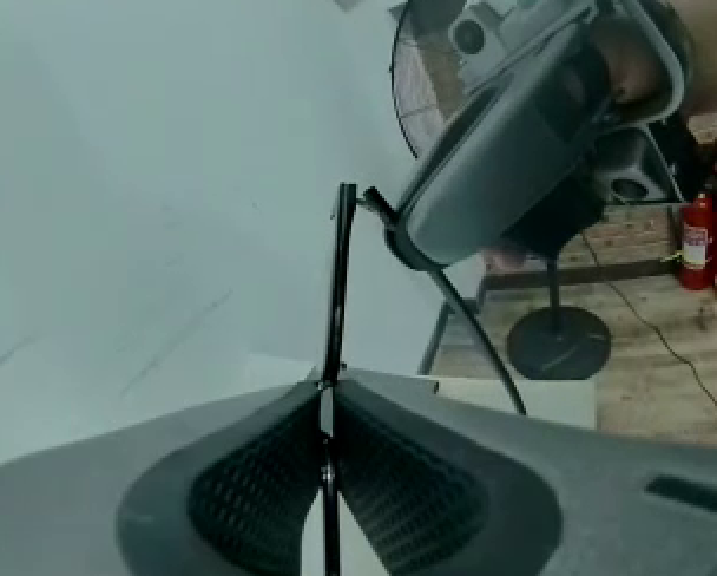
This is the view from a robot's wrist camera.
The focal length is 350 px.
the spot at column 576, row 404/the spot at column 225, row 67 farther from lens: The spot at column 225, row 67
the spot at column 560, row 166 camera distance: 10.5 cm
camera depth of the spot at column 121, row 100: 45.1 cm
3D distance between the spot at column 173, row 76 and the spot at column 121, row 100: 12.7 cm
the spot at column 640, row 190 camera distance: 14.6 cm
